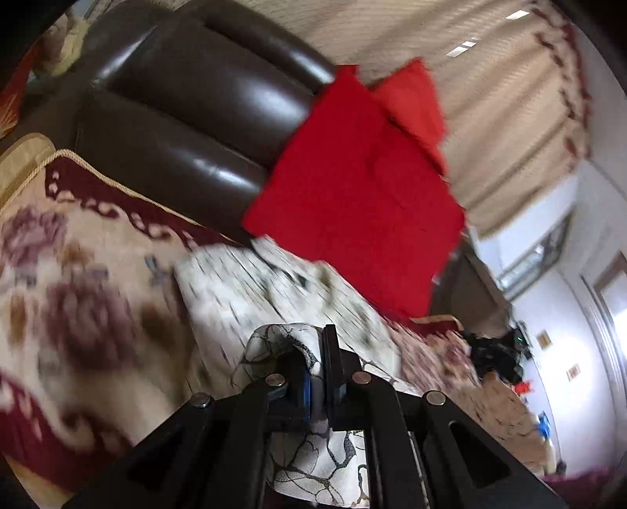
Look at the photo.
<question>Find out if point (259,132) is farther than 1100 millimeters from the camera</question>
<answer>No</answer>
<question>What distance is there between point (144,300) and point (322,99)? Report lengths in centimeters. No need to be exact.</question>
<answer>Approx. 57 centimeters</answer>
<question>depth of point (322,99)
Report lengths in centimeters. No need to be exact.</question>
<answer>Approx. 49 centimeters</answer>
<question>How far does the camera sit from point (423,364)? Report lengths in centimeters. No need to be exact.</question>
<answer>Approx. 70 centimeters</answer>
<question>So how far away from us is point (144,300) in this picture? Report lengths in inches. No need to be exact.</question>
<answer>Approx. 10 inches</answer>
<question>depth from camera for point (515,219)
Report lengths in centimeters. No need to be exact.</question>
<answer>Approx. 123 centimeters</answer>
